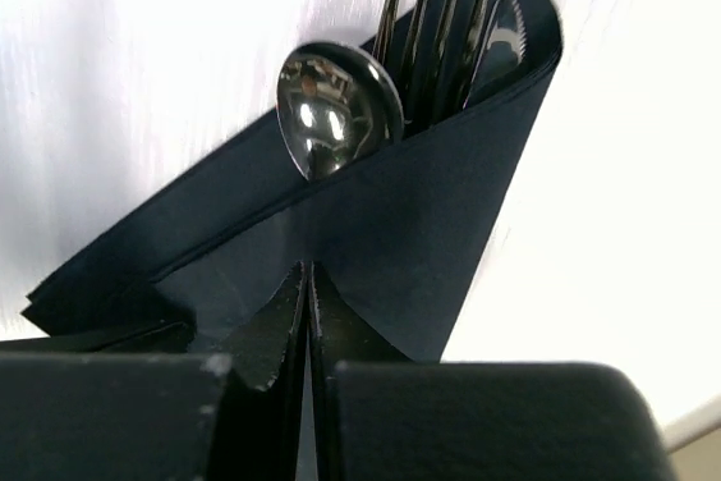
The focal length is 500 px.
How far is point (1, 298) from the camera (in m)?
0.211
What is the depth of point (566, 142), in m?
0.134
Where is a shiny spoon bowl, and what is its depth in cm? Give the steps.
Pixel: (339, 100)
Edge pixels: (304, 44), (361, 158)
Size in the image = √((361 - 304)² + (158 - 44)²) = 127 px
Actual size ≈ 3.2 cm
Distance from the camera = focal length · actual size / size in the image = 500 · 3.2 / 127 = 12.6 cm
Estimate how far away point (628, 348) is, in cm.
15.7
